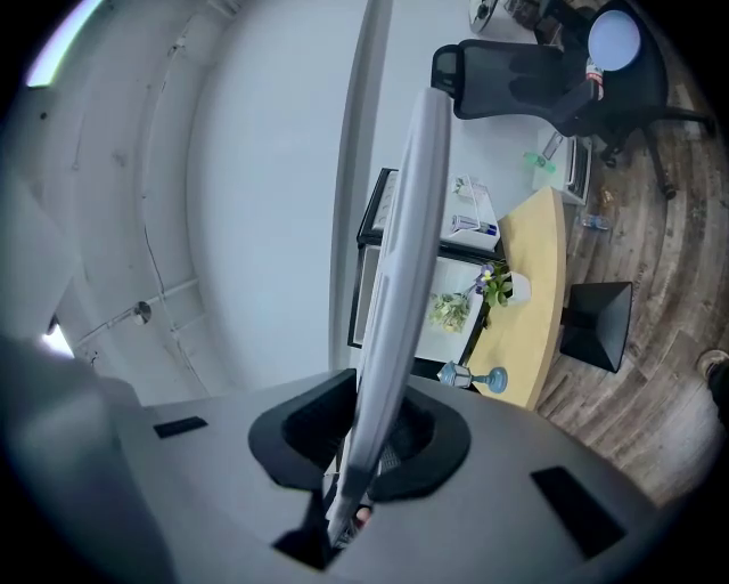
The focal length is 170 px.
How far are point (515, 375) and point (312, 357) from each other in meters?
1.408

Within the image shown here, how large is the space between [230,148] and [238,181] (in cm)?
28.9

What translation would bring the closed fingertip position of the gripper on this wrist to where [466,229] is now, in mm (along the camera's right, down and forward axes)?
(278, -207, 300)

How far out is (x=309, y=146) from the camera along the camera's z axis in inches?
31.54

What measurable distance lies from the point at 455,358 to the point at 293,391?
2.192 feet

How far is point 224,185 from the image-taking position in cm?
96.1

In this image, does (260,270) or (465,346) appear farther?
(260,270)

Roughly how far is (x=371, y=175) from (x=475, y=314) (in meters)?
0.903

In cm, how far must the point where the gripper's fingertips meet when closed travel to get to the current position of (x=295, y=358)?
160.2

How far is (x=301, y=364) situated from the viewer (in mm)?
1469

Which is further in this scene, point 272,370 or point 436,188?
point 272,370

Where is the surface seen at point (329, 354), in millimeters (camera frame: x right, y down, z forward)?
(-288, 550, 1356)

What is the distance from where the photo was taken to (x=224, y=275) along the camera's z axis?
126.1cm

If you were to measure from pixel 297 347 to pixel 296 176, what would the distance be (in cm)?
129.0

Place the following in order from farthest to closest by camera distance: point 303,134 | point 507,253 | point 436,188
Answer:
point 303,134, point 507,253, point 436,188

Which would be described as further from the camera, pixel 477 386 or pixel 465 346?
pixel 465 346

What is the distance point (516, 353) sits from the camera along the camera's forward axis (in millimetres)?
329

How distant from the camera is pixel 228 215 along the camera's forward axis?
41.17 inches

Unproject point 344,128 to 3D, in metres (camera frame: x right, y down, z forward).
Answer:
(-0.111, -0.883, 0.750)

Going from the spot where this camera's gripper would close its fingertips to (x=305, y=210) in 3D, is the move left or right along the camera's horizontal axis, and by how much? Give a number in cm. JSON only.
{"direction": "left", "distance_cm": 34.2}

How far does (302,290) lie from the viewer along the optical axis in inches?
45.40

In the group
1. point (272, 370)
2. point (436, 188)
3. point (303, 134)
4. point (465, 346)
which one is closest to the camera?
point (436, 188)

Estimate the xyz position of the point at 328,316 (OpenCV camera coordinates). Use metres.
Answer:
(-0.254, 0.204, 1.191)

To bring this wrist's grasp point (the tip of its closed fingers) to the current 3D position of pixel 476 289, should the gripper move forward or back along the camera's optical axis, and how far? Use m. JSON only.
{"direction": "forward", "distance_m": 0.288}

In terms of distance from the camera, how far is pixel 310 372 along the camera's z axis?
1.486 metres

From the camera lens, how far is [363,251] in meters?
0.538

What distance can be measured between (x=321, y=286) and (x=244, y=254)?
679 mm
